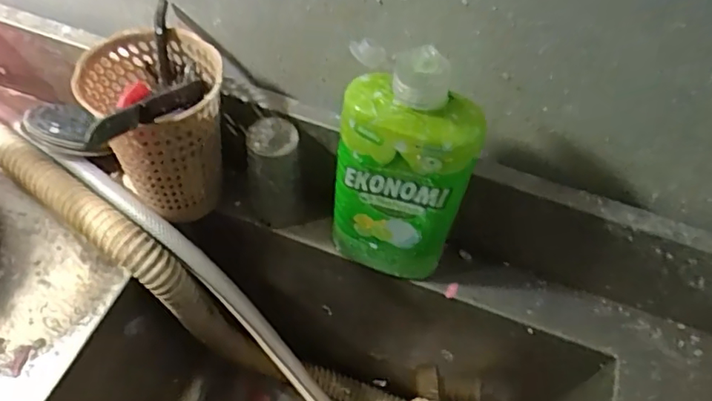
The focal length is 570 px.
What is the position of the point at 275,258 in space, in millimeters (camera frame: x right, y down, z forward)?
(-77, 55, 542)

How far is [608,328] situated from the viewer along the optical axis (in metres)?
0.480

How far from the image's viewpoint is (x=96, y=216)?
1.520ft

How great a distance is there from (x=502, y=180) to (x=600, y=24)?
0.134 meters

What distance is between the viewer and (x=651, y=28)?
0.341m

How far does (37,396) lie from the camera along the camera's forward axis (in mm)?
422

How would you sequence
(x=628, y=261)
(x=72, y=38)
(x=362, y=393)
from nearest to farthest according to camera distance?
(x=628, y=261), (x=72, y=38), (x=362, y=393)

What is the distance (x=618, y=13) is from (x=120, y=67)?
0.360 m

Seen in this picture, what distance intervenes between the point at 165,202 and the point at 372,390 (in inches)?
14.82

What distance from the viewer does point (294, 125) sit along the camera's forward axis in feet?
1.505

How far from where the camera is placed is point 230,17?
0.450 meters

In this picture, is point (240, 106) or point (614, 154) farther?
point (240, 106)

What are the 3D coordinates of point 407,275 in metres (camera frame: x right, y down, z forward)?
(0.044, 0.063, 0.481)

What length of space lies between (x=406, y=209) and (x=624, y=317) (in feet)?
0.735

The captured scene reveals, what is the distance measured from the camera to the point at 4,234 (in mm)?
488

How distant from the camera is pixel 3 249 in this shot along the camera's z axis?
47.9cm

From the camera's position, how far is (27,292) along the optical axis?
460 mm

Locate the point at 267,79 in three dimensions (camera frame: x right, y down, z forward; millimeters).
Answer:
(-77, -104, 490)

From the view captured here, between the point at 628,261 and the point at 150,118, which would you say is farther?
the point at 628,261

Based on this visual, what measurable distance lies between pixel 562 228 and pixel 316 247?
8.19 inches

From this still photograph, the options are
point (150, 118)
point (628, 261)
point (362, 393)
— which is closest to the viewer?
point (150, 118)

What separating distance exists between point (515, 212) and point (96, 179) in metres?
0.360

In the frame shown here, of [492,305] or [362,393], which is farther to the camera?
[362,393]
